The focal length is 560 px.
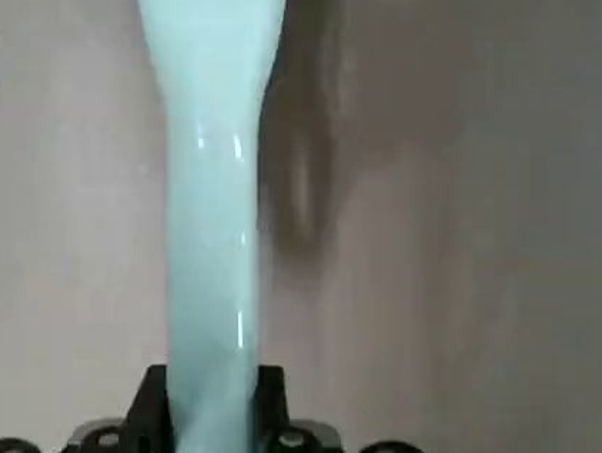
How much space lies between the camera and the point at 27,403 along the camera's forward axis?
0.825 ft

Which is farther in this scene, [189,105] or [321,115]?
[321,115]

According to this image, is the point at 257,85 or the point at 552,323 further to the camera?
the point at 552,323

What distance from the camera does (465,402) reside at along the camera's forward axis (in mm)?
250

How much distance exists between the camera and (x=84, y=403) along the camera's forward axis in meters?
0.25

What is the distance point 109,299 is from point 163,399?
0.362 ft

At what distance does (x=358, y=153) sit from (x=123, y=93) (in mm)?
89

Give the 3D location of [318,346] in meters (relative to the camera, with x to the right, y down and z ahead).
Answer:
(0.007, 0.051, 0.239)

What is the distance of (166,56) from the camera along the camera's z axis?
12.5 centimetres

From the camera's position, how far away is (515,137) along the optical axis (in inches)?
8.10

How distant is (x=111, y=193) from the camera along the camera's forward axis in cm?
21.1

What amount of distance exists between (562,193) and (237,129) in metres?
0.14

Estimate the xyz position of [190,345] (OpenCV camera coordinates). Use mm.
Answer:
(-27, 29, 134)

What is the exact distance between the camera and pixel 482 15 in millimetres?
190

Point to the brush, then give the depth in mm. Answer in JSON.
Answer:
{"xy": [211, 123], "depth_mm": 128}

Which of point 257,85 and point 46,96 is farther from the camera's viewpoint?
point 46,96

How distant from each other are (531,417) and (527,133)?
128 mm

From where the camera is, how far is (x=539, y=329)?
236 mm
